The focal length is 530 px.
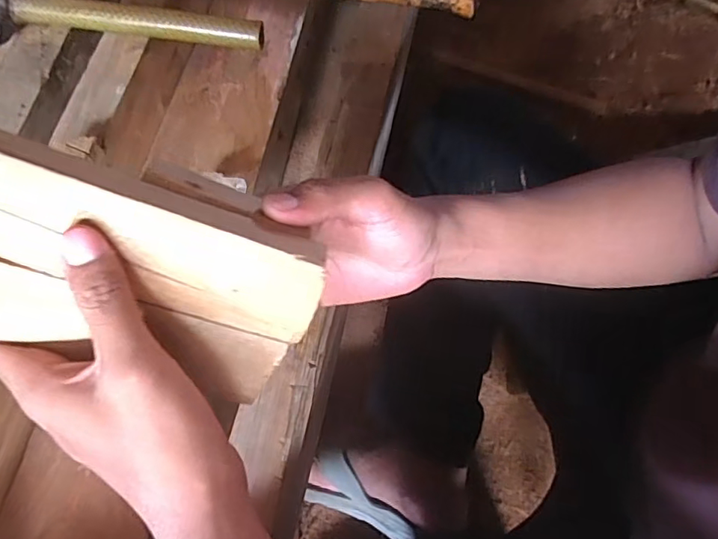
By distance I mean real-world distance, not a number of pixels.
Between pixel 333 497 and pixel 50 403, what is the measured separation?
1.724 feet

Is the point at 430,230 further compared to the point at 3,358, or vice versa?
the point at 430,230

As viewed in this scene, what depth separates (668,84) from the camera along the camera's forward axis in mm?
1058

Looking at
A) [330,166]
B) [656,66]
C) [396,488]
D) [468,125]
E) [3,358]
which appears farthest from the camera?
[656,66]

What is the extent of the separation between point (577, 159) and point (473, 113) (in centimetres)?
19.7

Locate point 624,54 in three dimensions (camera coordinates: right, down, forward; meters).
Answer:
(0.520, -0.429, 1.088)

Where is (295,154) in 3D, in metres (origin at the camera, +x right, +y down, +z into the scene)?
(-0.073, -0.128, 0.584)

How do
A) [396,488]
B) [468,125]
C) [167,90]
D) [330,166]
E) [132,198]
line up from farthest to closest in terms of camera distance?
1. [468,125]
2. [396,488]
3. [167,90]
4. [330,166]
5. [132,198]

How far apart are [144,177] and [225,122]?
0.35 metres

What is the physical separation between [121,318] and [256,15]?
0.51 metres

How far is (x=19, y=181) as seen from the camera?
200mm

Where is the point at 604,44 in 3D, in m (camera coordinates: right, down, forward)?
(0.485, -0.450, 1.089)

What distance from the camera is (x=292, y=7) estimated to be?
602 mm

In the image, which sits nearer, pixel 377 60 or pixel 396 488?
pixel 377 60

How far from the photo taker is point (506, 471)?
2.548 ft

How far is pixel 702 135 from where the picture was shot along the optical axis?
966 millimetres

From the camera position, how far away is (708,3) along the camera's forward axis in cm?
113.4

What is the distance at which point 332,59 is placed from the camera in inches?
23.80

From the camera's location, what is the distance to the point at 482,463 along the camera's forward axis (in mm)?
781

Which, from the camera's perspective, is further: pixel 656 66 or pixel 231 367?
pixel 656 66

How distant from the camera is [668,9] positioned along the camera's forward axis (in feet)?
3.72

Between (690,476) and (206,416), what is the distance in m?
0.27

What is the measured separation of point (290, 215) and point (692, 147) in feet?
3.11
